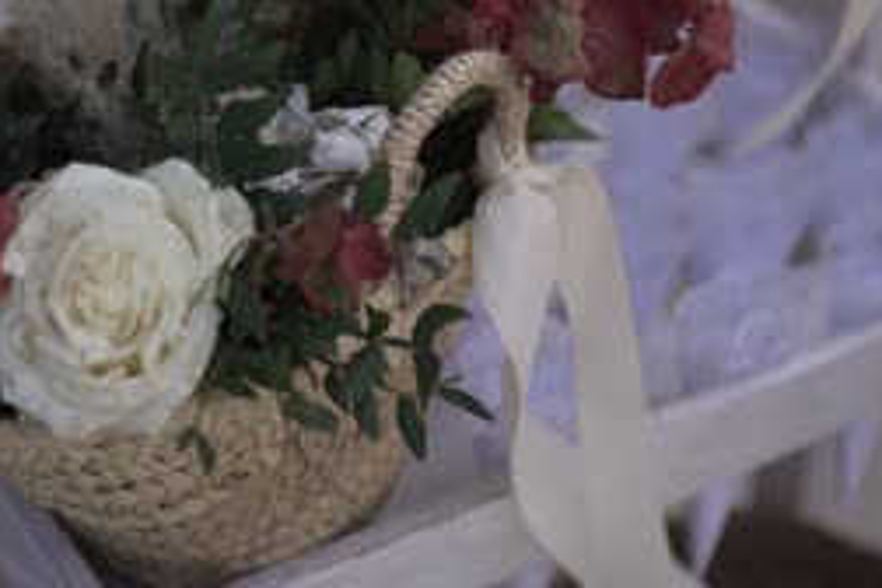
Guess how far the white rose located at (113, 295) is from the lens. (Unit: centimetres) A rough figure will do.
82

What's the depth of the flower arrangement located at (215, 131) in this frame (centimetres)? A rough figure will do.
89

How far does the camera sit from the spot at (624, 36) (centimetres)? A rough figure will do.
89

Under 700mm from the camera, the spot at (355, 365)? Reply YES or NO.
NO.

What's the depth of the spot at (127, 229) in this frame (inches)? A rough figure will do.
33

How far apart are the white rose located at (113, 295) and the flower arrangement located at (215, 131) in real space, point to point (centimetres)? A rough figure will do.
9

